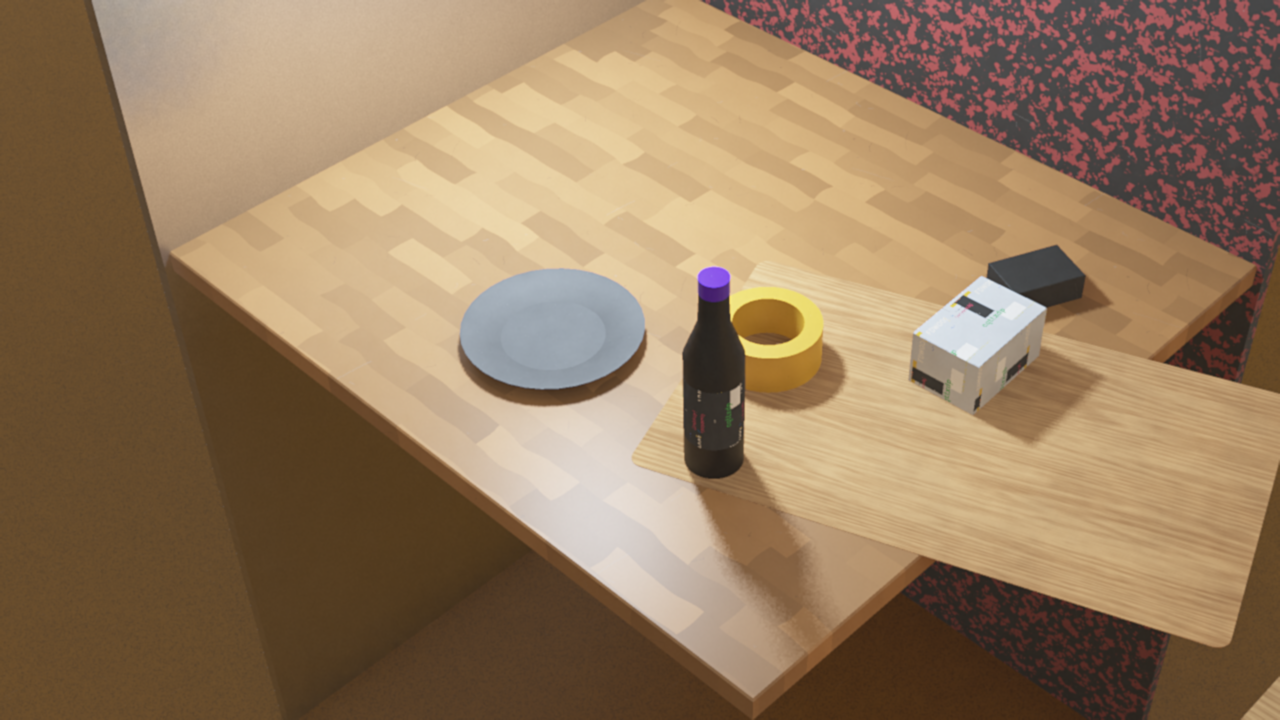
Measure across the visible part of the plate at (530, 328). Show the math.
True size ≈ 19.8 cm
Opposite edges: (460, 328), (644, 328)
Size in pixels = 644 − 460 = 184 px
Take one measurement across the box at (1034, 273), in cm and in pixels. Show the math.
True size ≈ 6.4 cm
Opposite edges: (1029, 252), (1044, 306)
Size in pixels = √((1044 − 1029)² + (306 − 252)²) = 56 px
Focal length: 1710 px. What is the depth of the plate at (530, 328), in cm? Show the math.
Depth = focal length × true size / size in pixels = 1710 × 19.8 / 184 = 184.0 cm
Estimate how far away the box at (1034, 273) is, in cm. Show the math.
Depth = focal length × true size / size in pixels = 1710 × 6.4 / 56 = 195.4 cm
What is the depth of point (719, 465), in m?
1.665
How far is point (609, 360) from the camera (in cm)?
179.4
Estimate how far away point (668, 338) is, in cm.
183.7
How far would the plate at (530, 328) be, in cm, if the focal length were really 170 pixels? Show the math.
Depth = focal length × true size / size in pixels = 170 × 19.8 / 184 = 18.3 cm
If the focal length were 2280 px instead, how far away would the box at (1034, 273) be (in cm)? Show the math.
Depth = focal length × true size / size in pixels = 2280 × 6.4 / 56 = 260.6 cm
